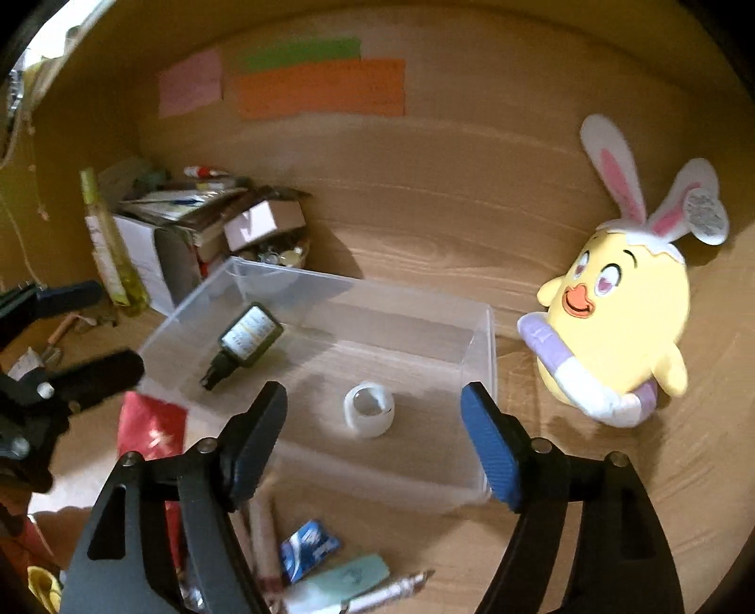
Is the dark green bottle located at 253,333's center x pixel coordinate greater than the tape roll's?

no

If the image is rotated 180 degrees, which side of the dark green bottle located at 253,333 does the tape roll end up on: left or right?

left

